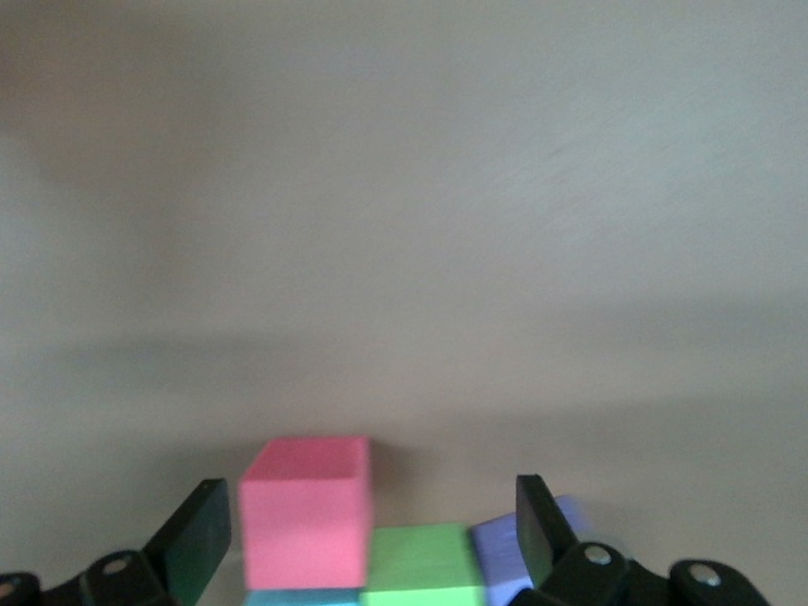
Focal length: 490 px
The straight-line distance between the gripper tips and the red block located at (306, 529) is 10.5cm.
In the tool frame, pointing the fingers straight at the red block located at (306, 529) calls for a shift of 3.9cm left and 6.2cm down.
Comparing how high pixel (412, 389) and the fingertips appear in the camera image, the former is higher.
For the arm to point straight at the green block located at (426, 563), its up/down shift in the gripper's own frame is 9.7cm down.
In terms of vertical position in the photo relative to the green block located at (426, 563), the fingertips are further up.
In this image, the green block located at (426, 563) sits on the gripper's right.
